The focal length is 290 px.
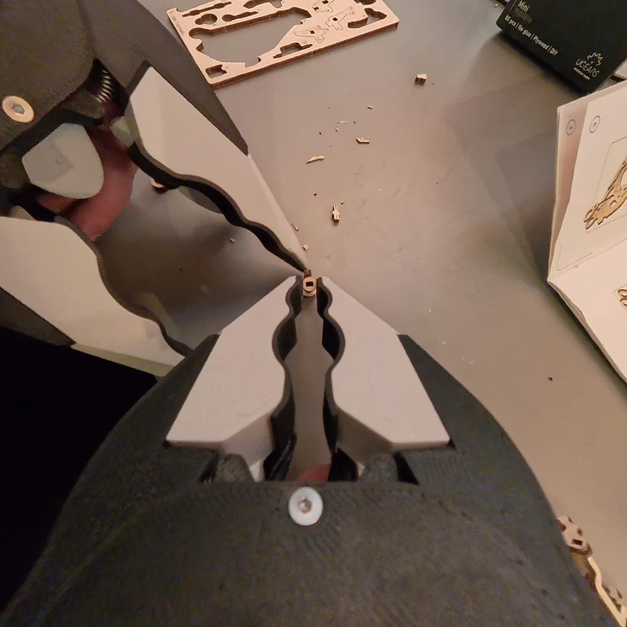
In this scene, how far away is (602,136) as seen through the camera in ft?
0.44

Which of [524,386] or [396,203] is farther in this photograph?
[396,203]

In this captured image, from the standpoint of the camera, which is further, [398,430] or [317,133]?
[317,133]

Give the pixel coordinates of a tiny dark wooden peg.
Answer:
(307, 271)

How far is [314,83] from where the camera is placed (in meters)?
0.21

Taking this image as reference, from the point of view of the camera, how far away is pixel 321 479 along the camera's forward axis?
140 mm

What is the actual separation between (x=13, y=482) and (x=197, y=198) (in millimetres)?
166

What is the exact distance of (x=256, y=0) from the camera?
23.2 centimetres

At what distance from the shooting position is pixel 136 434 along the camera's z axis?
0.07m

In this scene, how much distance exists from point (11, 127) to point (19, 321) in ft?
0.18

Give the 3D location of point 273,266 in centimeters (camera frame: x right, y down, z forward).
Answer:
(-2.4, -2.8, 17.1)

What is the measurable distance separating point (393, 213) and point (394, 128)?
71 millimetres

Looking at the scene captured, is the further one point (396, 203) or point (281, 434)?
point (396, 203)

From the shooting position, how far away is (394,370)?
8.2 cm

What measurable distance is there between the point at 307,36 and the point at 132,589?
314 mm

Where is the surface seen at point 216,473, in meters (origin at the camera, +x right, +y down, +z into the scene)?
(-0.020, 0.033, 0.061)

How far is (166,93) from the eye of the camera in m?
0.10

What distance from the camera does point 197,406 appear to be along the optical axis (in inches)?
2.79
